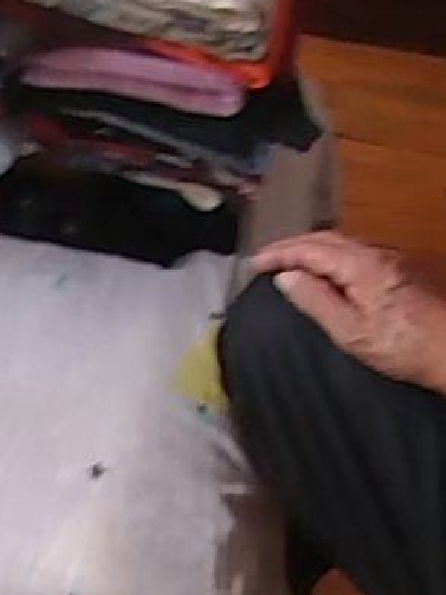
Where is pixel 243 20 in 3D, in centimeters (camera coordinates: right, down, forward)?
(1.4, -18.8, 59.5)

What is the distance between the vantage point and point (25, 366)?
0.646 meters

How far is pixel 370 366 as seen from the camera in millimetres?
579

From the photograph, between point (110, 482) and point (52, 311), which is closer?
point (110, 482)

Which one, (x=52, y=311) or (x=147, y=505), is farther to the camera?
(x=52, y=311)

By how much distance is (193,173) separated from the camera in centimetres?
72.8

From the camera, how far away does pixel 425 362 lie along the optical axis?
56.2 centimetres

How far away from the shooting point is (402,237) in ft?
4.998

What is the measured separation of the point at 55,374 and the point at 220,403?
0.399 feet

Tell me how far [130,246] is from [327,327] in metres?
0.227

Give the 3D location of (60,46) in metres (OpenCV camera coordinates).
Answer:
(-0.117, -0.181, 0.622)

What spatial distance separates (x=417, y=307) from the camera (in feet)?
1.873

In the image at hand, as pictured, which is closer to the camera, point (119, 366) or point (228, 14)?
point (228, 14)

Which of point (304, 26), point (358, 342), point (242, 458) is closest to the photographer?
point (358, 342)

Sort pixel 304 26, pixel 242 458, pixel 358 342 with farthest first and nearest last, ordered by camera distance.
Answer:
1. pixel 304 26
2. pixel 242 458
3. pixel 358 342

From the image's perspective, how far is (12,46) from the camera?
0.592m

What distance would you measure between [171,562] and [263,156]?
0.315 m

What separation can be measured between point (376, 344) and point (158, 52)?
25.9cm

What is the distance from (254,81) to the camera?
64.4 cm

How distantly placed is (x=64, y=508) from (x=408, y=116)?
1287mm

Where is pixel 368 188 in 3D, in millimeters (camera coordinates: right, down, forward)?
(239, -183, 1504)

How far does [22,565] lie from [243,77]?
36.3cm

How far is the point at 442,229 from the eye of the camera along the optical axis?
5.057 feet
